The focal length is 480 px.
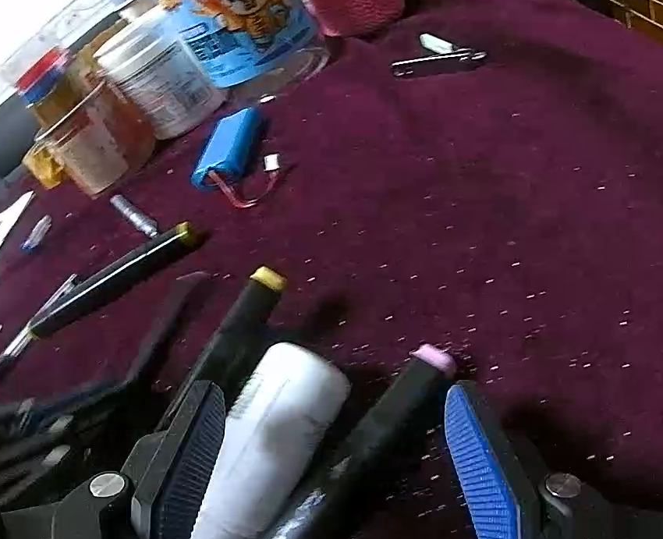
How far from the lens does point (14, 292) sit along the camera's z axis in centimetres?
36.4

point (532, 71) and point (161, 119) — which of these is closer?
point (532, 71)

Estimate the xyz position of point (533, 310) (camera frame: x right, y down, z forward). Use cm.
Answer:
(6.8, 1.4, 15.1)

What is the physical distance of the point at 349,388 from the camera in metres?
0.164

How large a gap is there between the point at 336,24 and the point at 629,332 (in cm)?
32.4

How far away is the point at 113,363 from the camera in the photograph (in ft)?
0.760

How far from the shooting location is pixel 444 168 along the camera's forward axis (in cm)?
21.6

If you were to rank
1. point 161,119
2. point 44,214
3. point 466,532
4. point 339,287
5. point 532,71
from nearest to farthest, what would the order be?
point 466,532 < point 339,287 < point 532,71 < point 161,119 < point 44,214

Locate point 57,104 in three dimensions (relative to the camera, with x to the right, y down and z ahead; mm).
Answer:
(-228, -137, 336)

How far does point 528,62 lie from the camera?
0.233 meters

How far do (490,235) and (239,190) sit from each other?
0.160 m

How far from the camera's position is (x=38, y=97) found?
0.329 meters

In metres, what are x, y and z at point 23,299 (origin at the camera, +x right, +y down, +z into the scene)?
(-0.260, 0.025, 0.344)

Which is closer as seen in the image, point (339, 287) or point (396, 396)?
point (396, 396)

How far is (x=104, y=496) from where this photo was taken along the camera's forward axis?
71 millimetres

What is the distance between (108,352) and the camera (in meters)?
0.240

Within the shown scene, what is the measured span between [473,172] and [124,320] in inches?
7.90

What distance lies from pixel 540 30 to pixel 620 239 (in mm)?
157

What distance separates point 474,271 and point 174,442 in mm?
124

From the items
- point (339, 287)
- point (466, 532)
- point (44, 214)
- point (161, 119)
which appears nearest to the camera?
point (466, 532)

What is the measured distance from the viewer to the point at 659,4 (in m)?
0.644

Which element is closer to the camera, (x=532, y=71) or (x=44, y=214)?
(x=532, y=71)

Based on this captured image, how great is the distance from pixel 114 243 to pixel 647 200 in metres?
0.324
